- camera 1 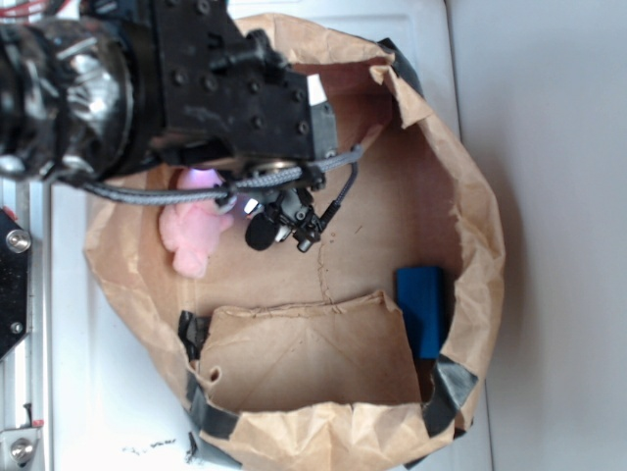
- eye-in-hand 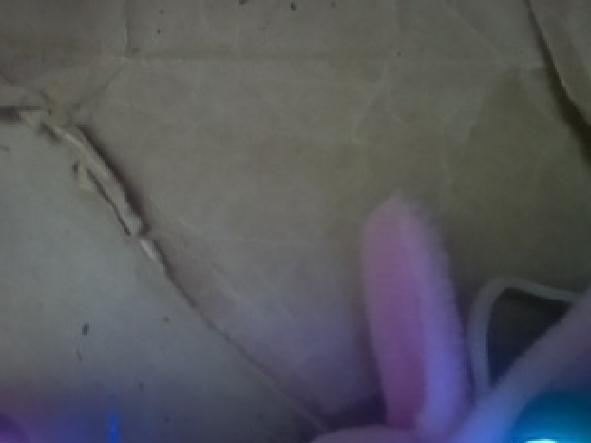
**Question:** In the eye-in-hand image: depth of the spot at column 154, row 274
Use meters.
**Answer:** 0.090 meters

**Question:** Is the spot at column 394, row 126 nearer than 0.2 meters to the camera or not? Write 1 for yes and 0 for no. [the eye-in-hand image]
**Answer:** 1

